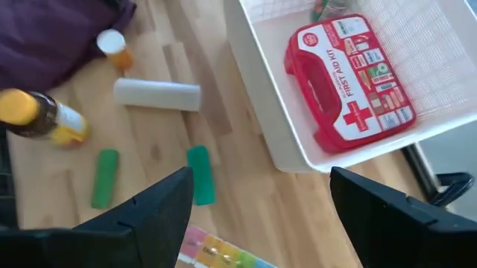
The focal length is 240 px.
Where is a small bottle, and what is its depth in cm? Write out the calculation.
Pixel: (37, 117)
Edge pixels: (37, 137), (48, 96)
Size in pixels = √((48 - 37)² + (137 - 96)²) = 42 px
Real size ≈ 6.6 cm
Distance from the camera = focal length × real size / size in pixels = 240 × 6.6 / 42 = 37.7 cm
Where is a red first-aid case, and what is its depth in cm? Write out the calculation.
Pixel: (337, 60)
Edge pixels: (305, 99), (389, 63)
Size in pixels = √((389 - 305)² + (99 - 63)²) = 91 px
Real size ≈ 17.2 cm
Distance from the camera = focal length × real size / size in pixels = 240 × 17.2 / 91 = 45.4 cm
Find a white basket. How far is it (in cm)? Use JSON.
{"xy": [421, 27], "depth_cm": 38.8}
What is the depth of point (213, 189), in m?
0.444
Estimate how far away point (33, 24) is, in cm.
45.3
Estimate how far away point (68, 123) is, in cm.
40.1
